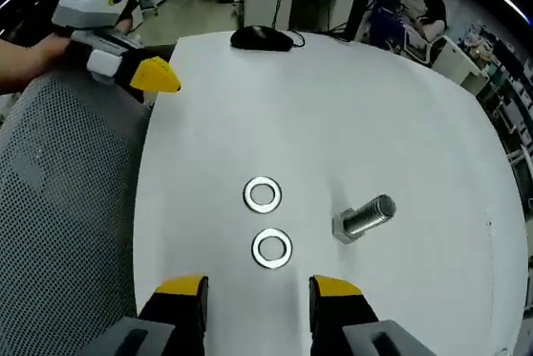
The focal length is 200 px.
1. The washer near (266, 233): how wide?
1.4 inches
